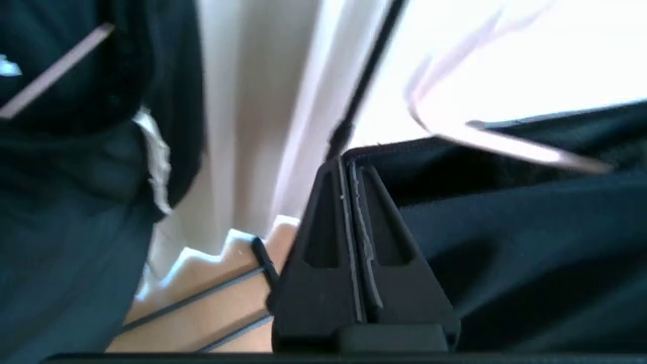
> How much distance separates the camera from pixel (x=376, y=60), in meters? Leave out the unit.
0.388
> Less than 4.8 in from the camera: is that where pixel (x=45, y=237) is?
No
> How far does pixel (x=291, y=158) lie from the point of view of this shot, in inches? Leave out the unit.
35.4
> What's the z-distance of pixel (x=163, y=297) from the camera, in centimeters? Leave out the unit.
107.5
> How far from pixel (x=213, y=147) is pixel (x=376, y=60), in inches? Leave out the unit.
16.8
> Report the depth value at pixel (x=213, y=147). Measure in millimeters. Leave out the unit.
692
